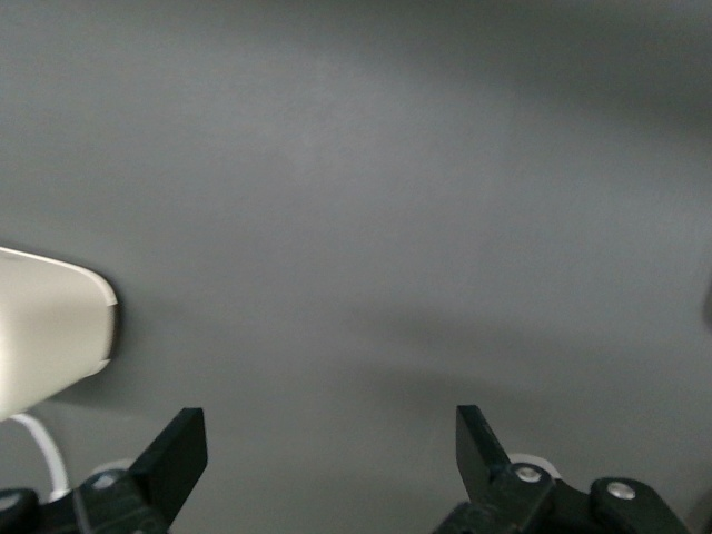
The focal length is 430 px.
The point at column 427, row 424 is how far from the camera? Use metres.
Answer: The camera is 0.521 m from the point at column 427, row 424.
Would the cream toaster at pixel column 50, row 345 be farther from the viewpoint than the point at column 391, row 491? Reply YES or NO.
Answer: NO
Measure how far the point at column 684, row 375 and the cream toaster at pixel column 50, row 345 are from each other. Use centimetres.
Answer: Looks like 67.9 cm.
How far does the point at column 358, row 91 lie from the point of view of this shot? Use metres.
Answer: 0.465 m.
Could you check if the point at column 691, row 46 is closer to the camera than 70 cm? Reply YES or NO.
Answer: YES
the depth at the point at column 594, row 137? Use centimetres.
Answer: It's 45.7 cm away.
